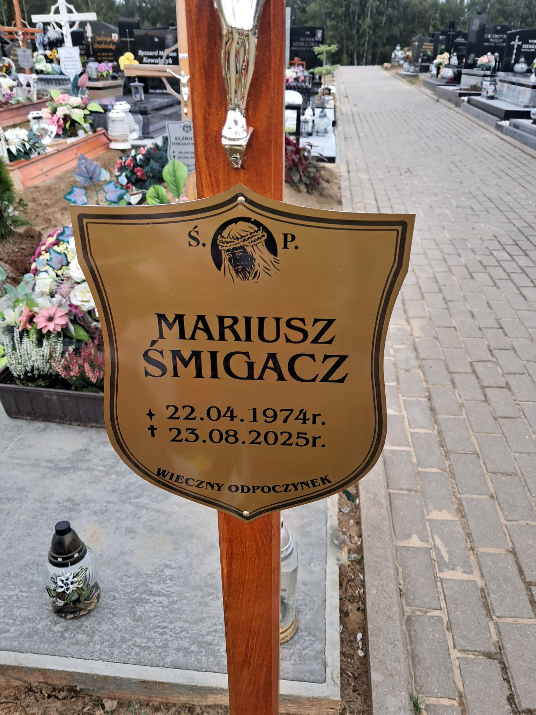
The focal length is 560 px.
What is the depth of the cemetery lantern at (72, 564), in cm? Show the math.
Opposite edges: (65, 520), (76, 617)
Physical size ~ 22.5 cm
Size in pixels = sqrt((76 - 65)**2 + (617 - 520)**2) = 98 px
Distance = focal length * physical size / size in pixels = 560 * 22.5 / 98 = 128.6 cm
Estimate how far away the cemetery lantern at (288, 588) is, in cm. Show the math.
Opposite edges: (283, 520), (281, 644)
Physical size ~ 26.7 cm
Size in pixels = sqrt((283 - 281)**2 + (644 - 520)**2) = 124 px
Distance = focal length * physical size / size in pixels = 560 * 26.7 / 124 = 120.6 cm
